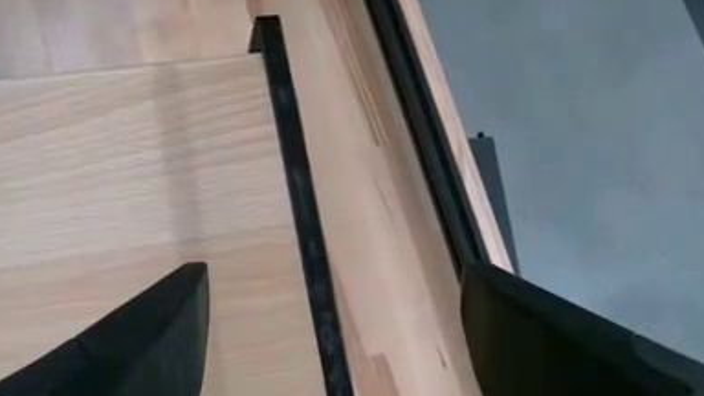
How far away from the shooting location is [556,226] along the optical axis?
58.59 inches

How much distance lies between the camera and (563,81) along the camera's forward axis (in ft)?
5.227

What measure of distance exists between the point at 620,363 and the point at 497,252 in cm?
39.7

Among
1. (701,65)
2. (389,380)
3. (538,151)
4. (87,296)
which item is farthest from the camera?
(701,65)

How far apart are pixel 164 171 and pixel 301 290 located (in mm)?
85

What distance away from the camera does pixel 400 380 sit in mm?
425

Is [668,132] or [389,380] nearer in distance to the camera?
[389,380]

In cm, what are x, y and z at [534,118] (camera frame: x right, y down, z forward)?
(45.2, -20.1, 154.5)

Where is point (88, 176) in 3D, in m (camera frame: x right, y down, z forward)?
(-0.121, -0.010, 0.261)

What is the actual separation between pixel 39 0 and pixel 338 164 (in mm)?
257

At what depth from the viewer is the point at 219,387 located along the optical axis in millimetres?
255

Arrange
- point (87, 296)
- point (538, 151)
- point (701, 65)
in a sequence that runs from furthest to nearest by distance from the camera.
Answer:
point (701, 65) → point (538, 151) → point (87, 296)

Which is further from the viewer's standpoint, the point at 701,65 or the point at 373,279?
the point at 701,65

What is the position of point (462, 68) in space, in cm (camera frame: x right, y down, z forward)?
(27.4, -32.6, 152.6)

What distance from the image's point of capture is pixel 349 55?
1.551ft

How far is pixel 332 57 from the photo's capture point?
0.469 meters

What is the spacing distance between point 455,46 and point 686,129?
0.660 m

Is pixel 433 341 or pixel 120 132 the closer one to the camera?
pixel 120 132

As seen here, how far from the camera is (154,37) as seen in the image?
436 mm

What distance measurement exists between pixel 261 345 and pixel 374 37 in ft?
0.983

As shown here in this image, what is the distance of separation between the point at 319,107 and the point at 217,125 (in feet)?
0.602

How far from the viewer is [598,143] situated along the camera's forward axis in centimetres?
157.6

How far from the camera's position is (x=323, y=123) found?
0.455m
